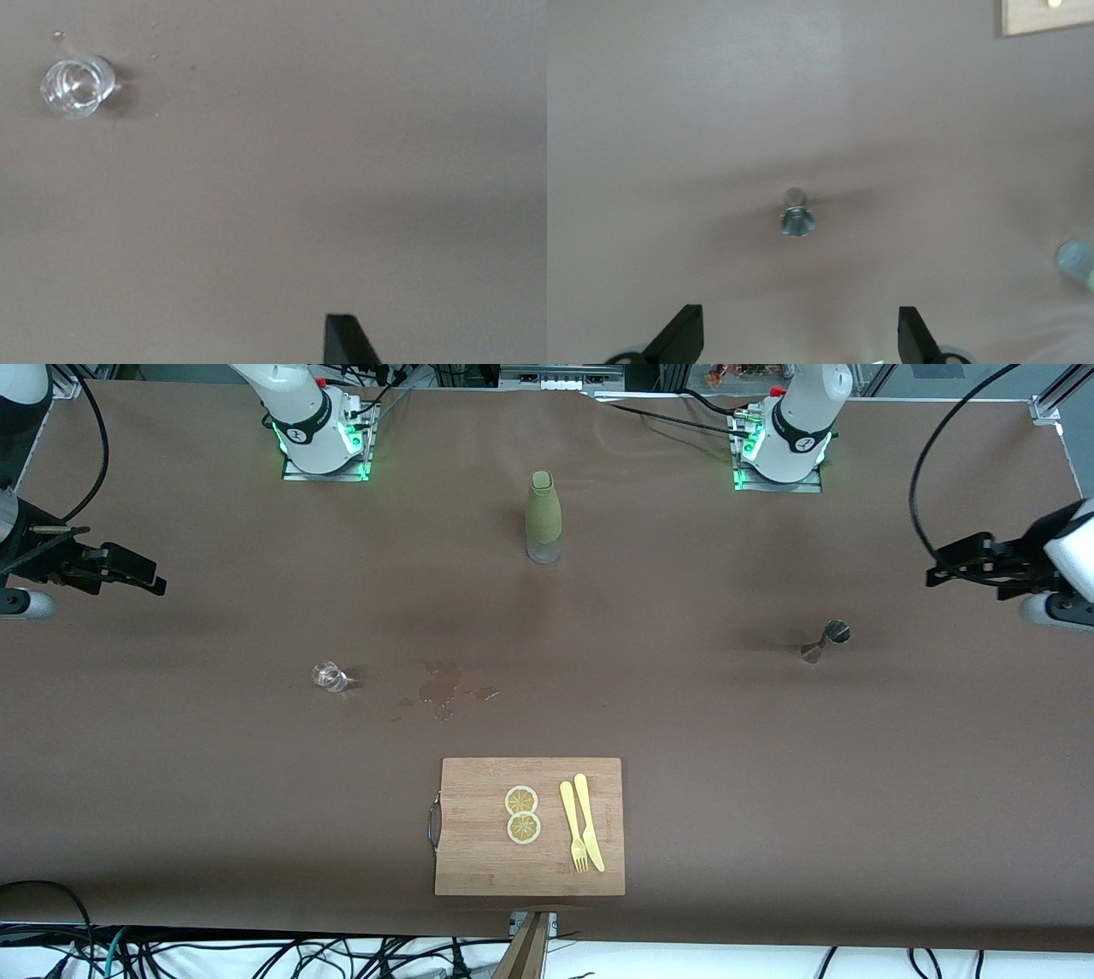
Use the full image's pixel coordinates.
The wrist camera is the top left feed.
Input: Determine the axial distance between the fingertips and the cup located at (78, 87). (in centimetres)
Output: 38.7 centimeters.
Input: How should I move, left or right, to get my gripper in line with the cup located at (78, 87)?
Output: Left.
